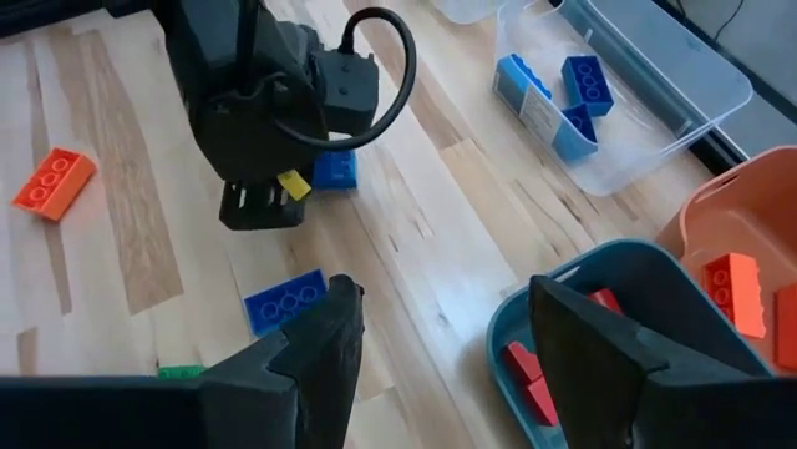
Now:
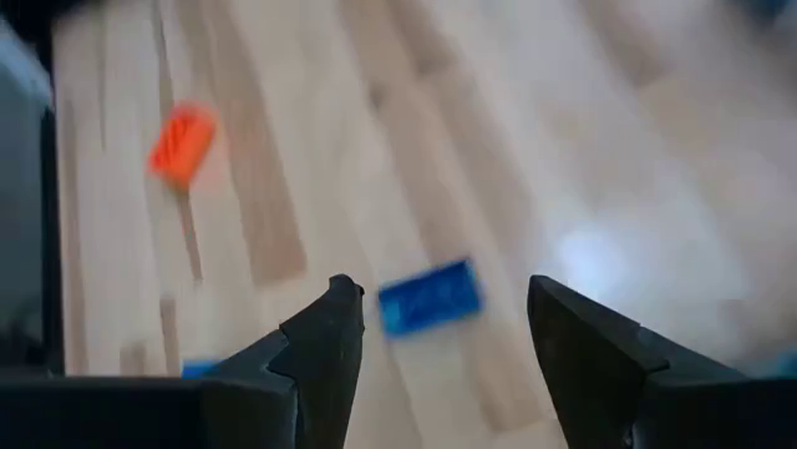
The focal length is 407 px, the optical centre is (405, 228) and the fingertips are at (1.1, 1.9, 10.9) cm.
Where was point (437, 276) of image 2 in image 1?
[300, 285]
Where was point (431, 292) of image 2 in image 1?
[291, 297]
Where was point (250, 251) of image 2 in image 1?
[125, 278]
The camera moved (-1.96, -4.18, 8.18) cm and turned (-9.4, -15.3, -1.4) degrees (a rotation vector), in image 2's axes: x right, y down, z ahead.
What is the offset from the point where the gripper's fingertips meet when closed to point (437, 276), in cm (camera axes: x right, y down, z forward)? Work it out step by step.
Match in image 1: (300, 285)
Lens distortion: small
With the camera's turn undone = (300, 285) rotated by (9.4, 15.3, 1.4) degrees = (411, 216)
Disparity in y = 216 - 276 = -60 px
Pixels from centre = 216 - 228 = -12 px
Depth = (focal length × move down - pixels from centre × move ahead) / disparity = (407 × (-4.18) - (-12) × 8.18) / (-60) = (-1701.26 - (-98.16)) / (-60) = -1603.1 / (-60) = 26.7 cm
Right of the camera = (x - centre x) × depth / focal length = (437 - 405) × 26.7 / 407 = 2.1 cm
Down from the camera = (y - centre y) × depth / focal length = (276 - 228) × 26.7 / 407 = 3.1 cm
Offset = (right, down, depth) - fingertips = (2.1, 3.1, 26.7) - (1.1, 1.9, 10.9) = (1.0, 1.2, 15.8) cm
Would closing now pinch that exact spot? no
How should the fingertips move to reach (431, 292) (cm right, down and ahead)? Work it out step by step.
Match in image 1: (291, 297)
Lens distortion: small
With the camera's turn undone = (291, 297) rotated by (9.4, 15.3, 1.4) degrees = (403, 227)
Disparity in y = 227 - 292 = -65 px
Pixels from centre = 227 - 228 = -1 px
Depth = (focal length × move down - pixels from centre × move ahead) / disparity = (407 × (-4.18) - (-1) × 8.18) / (-65) = (-1701.26 - (-8.18)) / (-65) = -1693.08 / (-65) = 26.0 cm
Right of the camera = (x - centre x) × depth / focal length = (431 - 405) × 26.0 / 407 = 1.7 cm
Down from the camera = (y - centre y) × depth / focal length = (292 - 228) × 26.0 / 407 = 4.1 cm
Offset = (right, down, depth) - fingertips = (1.7, 4.1, 26.0) - (1.1, 1.9, 10.9) = (0.6, 2.2, 15.1) cm
Would closing now pinch that exact spot? no
